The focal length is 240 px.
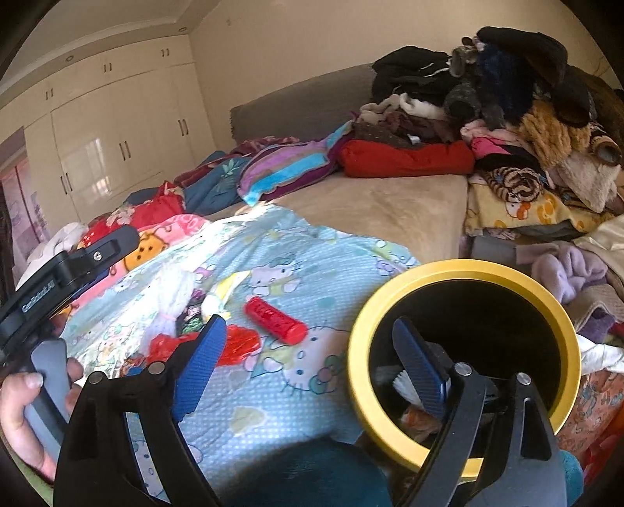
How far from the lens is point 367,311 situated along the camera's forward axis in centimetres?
25.3

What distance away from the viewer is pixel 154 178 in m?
2.284

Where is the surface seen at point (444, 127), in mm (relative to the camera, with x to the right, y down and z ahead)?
(525, -503, 724)

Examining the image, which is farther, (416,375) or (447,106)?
(447,106)

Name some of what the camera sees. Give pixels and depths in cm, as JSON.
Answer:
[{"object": "yellow-rimmed bin", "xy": [464, 269], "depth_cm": 27.4}]

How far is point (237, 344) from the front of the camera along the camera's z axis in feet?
0.841

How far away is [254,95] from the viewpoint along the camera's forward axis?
2.004 metres

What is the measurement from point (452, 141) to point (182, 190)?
1.112 meters

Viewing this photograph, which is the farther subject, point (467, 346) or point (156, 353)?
point (467, 346)

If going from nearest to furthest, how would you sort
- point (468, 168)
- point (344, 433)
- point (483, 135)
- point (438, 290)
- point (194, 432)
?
point (194, 432) < point (344, 433) < point (438, 290) < point (483, 135) < point (468, 168)

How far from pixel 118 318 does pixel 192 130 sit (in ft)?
9.636

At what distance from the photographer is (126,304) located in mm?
432

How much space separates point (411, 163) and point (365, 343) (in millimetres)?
715

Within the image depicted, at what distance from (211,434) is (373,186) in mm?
758

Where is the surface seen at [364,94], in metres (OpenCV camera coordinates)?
(0.348, -1.032, 1.240)

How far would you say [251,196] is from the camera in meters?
0.772

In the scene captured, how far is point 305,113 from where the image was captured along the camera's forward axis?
61.27 inches

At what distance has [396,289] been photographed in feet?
0.908
